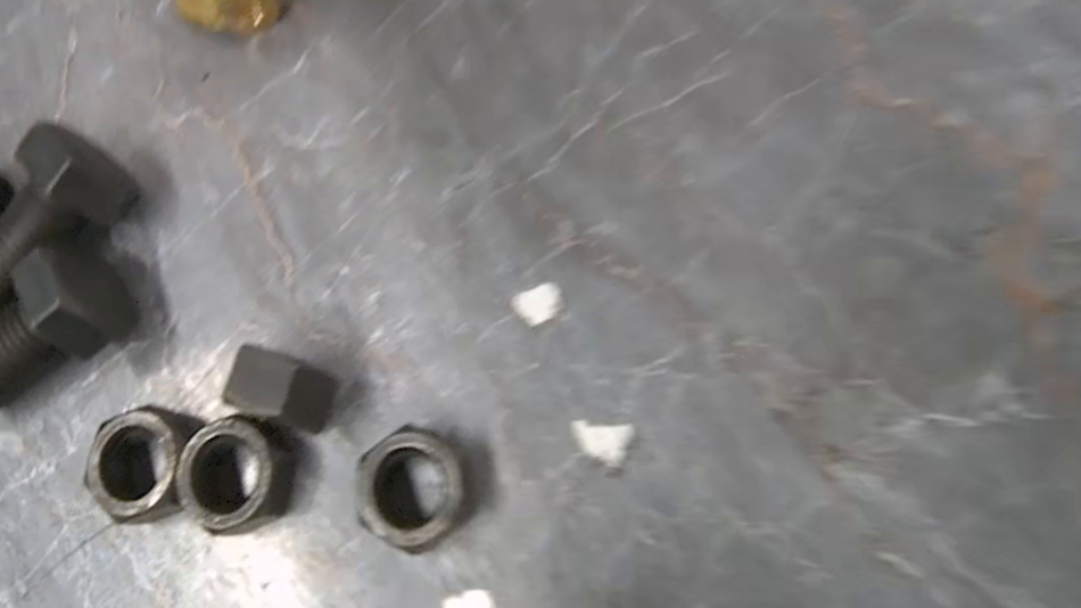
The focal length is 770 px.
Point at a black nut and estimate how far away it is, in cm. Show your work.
Location: (234, 463)
Edges: (182, 496), (287, 450)
Size in pixels = sqrt((287 - 182)^2 + (496 - 450)^2) = 115 px
Physical size: about 2.3 cm
Distance = focal length * physical size / size in pixels = 770 * 2.3 / 115 = 15.4 cm
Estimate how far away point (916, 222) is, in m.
0.16
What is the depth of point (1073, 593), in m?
0.14
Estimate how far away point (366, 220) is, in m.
0.18
